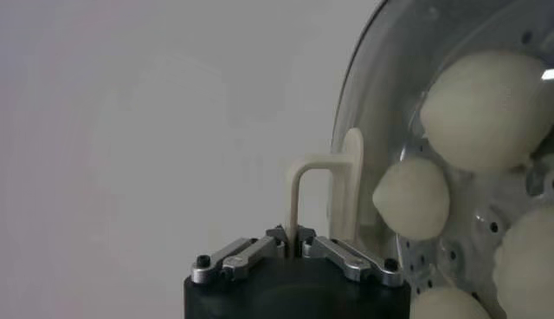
Prompt: Camera-to-cream-white dough buns @ 485,108 range?
Response: Maybe 15.3 cm.

Prompt: Of the surface at 464,91 and the surface at 191,180, which is a longer way from the camera?
Response: It's the surface at 191,180.

Prompt: The surface at 479,87 further away than the surface at 182,261? (yes/no)
Response: No.

Prompt: Guess how far the surface at 214,128 is from the lens.
Response: Estimated at 46.6 cm.

Prompt: Can you measure the cream-white dough buns @ 485,108 to the surface at 214,128?
Response: They're about 38.2 cm apart.

